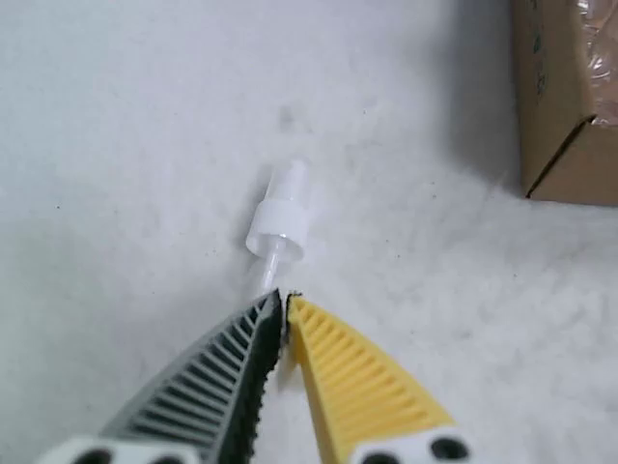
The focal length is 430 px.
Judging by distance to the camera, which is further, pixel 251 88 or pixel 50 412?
pixel 251 88

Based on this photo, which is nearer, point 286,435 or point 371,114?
point 286,435

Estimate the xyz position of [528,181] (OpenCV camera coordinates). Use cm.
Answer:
(8.8, -2.1, 17.6)

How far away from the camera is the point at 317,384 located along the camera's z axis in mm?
96

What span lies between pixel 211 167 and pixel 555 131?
13.8 cm

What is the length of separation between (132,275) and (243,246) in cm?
4.6

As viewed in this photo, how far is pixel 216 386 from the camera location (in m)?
0.094

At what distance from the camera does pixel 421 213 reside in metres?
0.181

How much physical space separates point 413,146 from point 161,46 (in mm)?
146

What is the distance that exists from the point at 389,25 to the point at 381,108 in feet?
0.188

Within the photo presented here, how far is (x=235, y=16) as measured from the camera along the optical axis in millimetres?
243

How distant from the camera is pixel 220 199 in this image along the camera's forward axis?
0.624 ft

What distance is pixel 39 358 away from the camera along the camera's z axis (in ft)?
0.540

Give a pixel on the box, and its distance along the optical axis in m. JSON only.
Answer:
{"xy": [570, 107], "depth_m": 0.144}

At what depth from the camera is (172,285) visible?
17.4 cm

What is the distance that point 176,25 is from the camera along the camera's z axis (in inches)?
9.56

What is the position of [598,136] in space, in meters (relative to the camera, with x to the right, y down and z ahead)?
(0.091, -0.031, 0.139)

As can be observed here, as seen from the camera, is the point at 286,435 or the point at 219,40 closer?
the point at 286,435
